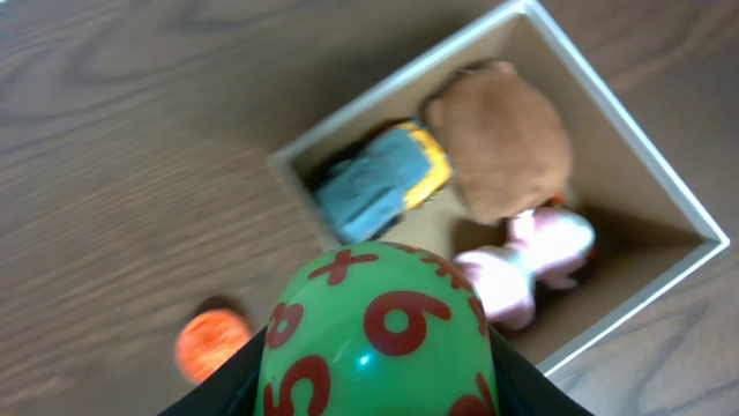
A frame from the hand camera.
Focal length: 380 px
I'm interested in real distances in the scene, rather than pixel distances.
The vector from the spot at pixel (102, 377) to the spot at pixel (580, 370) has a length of 39 cm.
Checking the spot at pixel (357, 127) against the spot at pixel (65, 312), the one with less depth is the spot at pixel (357, 127).
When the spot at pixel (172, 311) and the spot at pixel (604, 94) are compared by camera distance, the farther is the spot at pixel (172, 311).
